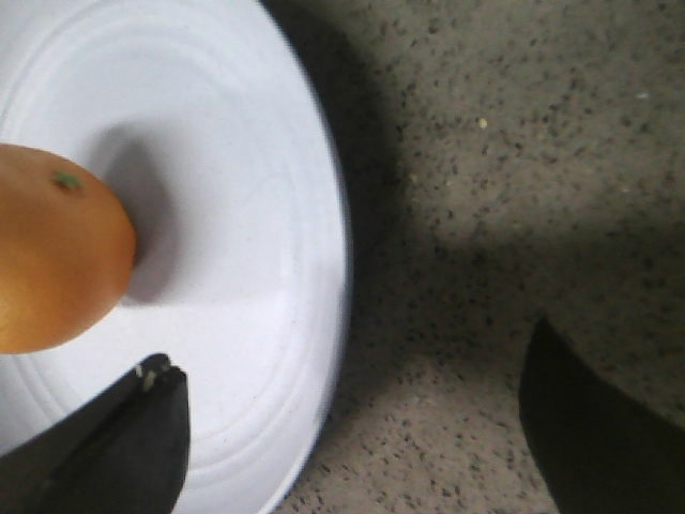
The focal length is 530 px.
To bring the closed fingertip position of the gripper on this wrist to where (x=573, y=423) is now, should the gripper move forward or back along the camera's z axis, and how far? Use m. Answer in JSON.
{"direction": "back", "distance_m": 0.024}

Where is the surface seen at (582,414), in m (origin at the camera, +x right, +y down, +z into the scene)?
(0.041, 0.029, 0.089)

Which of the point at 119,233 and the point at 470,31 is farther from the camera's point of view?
the point at 119,233

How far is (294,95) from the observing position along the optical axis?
0.499ft

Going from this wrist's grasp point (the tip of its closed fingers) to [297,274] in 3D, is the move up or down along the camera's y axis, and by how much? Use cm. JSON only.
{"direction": "up", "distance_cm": 2.2}

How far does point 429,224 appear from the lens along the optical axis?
162 millimetres

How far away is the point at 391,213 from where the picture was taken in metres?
0.168

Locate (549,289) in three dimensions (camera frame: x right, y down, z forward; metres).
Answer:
(0.058, 0.012, 0.146)

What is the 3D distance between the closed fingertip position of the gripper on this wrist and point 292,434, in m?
0.055

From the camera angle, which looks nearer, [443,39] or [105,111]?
[443,39]

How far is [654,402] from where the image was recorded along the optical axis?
13.5 cm

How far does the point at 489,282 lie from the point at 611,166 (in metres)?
0.044

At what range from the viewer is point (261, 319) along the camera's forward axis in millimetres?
189

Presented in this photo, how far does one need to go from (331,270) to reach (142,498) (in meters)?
0.076

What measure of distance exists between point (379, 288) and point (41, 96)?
0.574 feet

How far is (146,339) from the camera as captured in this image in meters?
0.220

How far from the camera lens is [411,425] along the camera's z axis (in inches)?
6.61

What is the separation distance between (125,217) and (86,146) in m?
0.053

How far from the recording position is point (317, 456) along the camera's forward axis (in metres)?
0.186

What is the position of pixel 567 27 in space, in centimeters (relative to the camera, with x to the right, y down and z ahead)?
(6.1, -5.8, 14.2)

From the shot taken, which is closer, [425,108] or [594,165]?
[594,165]

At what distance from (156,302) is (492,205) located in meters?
0.139

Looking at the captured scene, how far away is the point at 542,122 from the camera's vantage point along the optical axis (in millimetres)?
146

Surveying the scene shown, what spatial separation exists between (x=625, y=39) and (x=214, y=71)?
0.129 meters

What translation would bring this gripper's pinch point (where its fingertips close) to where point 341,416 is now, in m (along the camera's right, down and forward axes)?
(-0.002, 0.026, 0.064)

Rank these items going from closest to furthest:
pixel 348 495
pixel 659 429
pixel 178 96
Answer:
pixel 659 429 → pixel 348 495 → pixel 178 96

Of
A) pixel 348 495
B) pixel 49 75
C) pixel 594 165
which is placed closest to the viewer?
pixel 594 165
